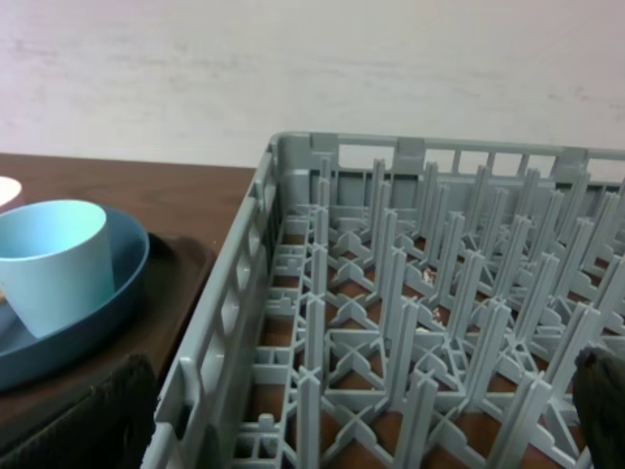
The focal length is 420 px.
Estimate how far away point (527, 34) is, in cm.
52.0
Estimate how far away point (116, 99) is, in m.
0.564
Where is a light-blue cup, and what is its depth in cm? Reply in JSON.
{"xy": [68, 267], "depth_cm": 27.0}
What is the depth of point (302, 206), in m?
0.332
